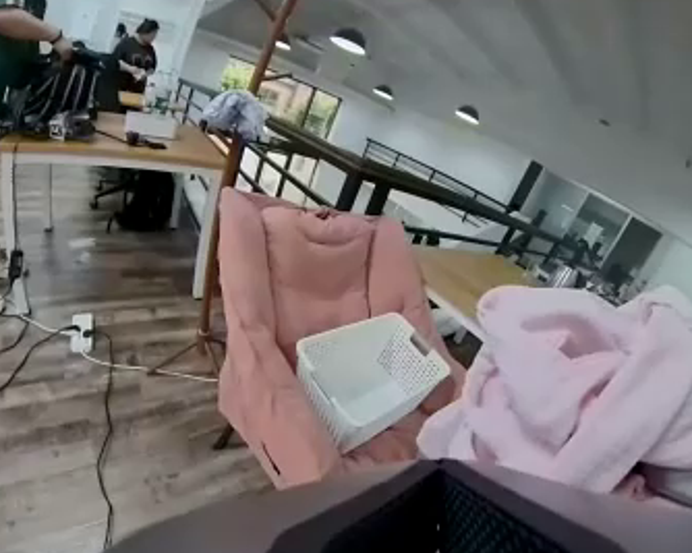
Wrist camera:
Depth check: which is nearer the camera, the spot at pixel (630, 98) or the coat stand seen at (268, 50)? Don't guess: give "None" if it isn't shown. the coat stand seen at (268, 50)
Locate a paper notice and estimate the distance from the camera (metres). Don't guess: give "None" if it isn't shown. None
What depth does the camera see the spot at pixel (529, 127) at? ~5.06 m
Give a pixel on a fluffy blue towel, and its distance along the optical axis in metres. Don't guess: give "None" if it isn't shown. None
From the camera's point of view, is the spot at pixel (572, 164) more than 3 m away? True or false? true
